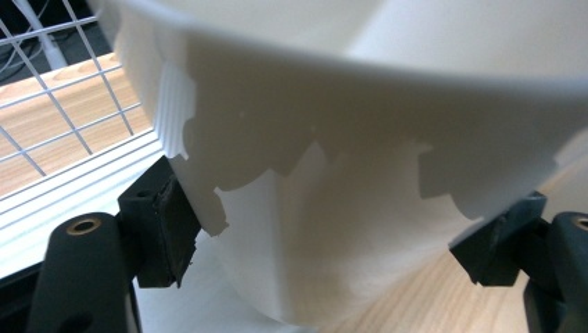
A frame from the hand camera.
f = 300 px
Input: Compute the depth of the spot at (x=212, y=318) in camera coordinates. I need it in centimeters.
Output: Roughly 13 cm from the viewpoint.
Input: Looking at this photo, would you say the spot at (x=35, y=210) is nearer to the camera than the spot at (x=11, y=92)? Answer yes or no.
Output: yes
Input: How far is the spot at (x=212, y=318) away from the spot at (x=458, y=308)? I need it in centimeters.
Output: approx 11 cm
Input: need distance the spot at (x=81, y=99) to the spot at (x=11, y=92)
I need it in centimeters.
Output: It's about 6 cm.
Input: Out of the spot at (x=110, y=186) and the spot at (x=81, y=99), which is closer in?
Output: Closer: the spot at (x=110, y=186)
